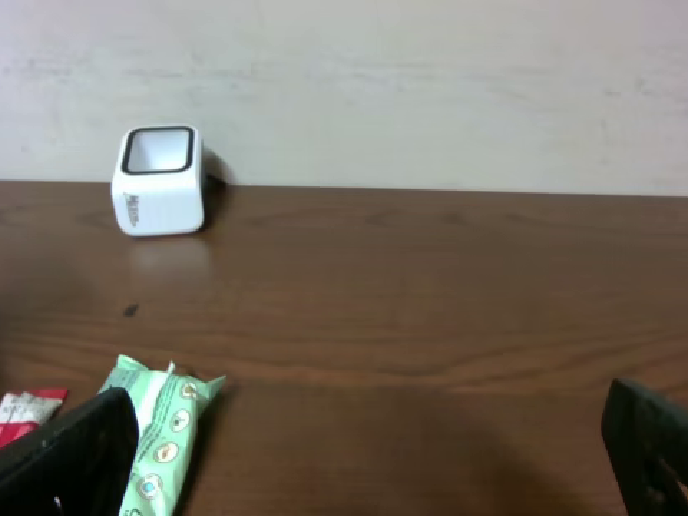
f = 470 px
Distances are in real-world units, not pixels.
The straight-line distance between pixel <156, 449> and pixel <275, 225> is 0.30m.
In this image, the depth of pixel <156, 449> is roughly 0.25m.
Pixel <678, 268> has a depth from the camera of 0.44m.
Measured from the camera, pixel <294, 42> is 0.51m away.
The picture puts pixel <275, 225> at a depth of 0.51m.
Comparing how far pixel <185, 29> and pixel <380, 489> are from the camera, the nearer is pixel <380, 489>.
Pixel <523, 95> and pixel <294, 42> are 0.26m apart.
